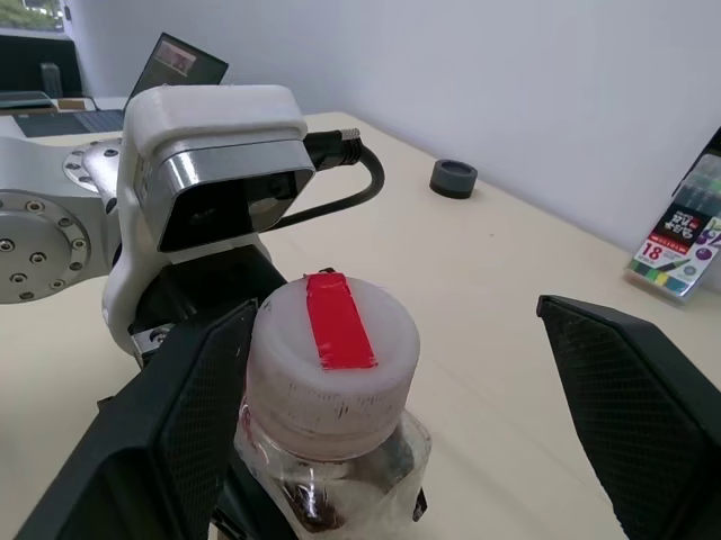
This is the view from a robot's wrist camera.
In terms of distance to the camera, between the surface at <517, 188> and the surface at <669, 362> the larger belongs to the surface at <517, 188>.
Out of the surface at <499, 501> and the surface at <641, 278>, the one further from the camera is the surface at <641, 278>.
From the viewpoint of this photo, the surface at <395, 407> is 10.1 cm away.
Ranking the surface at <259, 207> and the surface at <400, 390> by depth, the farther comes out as the surface at <259, 207>.
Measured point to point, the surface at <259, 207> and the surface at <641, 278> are 52.5 cm apart.
